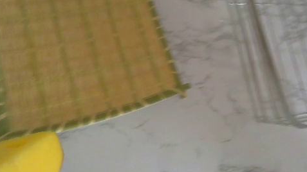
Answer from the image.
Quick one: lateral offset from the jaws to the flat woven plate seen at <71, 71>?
Just about 14.6 cm left.
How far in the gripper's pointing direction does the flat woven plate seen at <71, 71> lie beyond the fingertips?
Around 19.7 cm to go.
